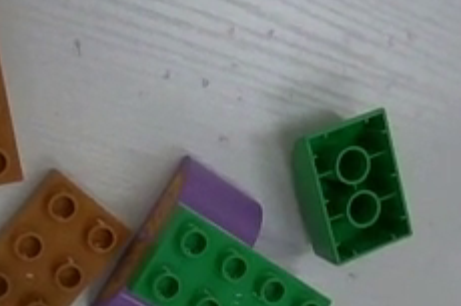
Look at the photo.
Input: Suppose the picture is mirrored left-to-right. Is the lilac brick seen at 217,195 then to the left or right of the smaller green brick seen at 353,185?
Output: right
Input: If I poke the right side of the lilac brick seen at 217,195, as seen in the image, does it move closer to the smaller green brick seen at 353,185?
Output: no
